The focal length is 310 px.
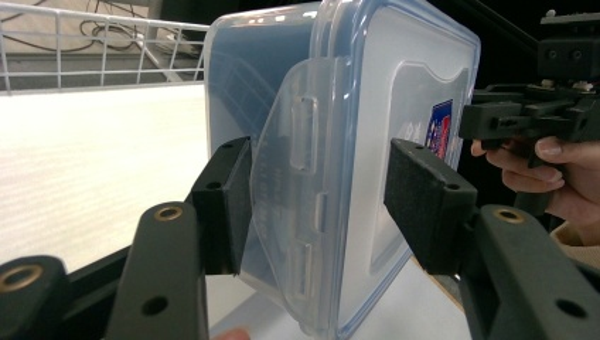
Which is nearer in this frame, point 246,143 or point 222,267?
point 222,267

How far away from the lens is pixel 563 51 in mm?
244

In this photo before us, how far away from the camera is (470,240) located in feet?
0.237

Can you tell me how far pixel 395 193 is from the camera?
0.103 meters

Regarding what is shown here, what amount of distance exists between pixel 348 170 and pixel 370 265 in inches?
2.73

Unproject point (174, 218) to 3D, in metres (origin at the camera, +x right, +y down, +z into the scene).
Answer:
(-0.028, 0.011, 0.070)

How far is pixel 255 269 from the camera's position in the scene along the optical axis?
0.142m

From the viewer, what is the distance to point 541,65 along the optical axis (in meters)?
0.263

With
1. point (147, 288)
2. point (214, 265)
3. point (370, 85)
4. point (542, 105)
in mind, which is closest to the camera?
point (147, 288)

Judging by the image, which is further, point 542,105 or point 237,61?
point 542,105

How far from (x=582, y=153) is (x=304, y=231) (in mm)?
227

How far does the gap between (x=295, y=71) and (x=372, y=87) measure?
1.11 inches

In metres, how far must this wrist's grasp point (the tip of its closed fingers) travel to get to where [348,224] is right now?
0.019

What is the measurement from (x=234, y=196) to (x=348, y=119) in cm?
4.2

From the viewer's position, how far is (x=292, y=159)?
0.105 metres

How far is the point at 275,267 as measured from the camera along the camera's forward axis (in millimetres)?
126

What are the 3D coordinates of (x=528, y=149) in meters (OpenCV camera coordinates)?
(0.185, -0.017, 0.247)

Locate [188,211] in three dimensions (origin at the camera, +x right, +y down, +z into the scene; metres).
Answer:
(-0.026, 0.010, 0.072)

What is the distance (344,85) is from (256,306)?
0.336 m

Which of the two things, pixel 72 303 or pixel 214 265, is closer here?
pixel 72 303

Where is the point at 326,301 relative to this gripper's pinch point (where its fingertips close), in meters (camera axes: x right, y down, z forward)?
(0.000, 0.047, 0.003)

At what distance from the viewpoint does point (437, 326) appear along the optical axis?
1.584 ft

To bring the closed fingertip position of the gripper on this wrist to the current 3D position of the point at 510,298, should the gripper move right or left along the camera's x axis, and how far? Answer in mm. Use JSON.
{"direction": "right", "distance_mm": 27}

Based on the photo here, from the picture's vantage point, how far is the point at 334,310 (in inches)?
4.57

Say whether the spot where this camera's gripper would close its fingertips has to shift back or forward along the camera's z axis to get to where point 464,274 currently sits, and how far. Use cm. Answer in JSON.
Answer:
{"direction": "back", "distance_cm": 3.4}

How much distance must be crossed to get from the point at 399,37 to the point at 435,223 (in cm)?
7.6

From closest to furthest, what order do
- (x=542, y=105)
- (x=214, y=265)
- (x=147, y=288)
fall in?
(x=147, y=288) < (x=214, y=265) < (x=542, y=105)
